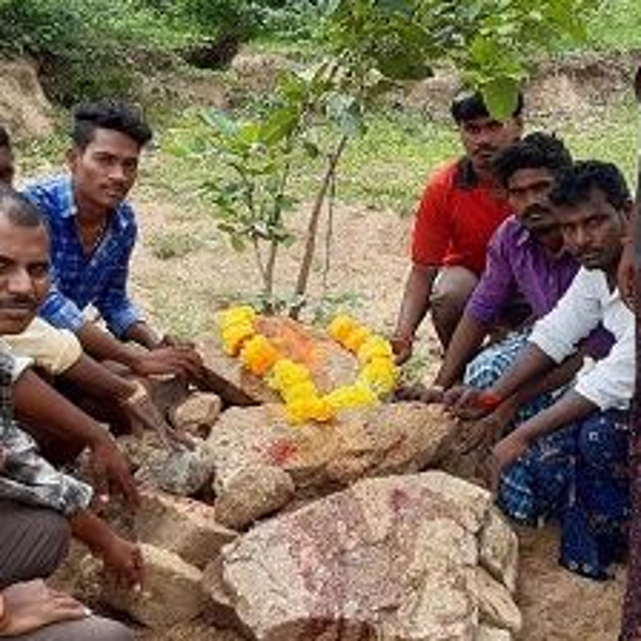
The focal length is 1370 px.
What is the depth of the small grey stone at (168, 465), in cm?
399.4
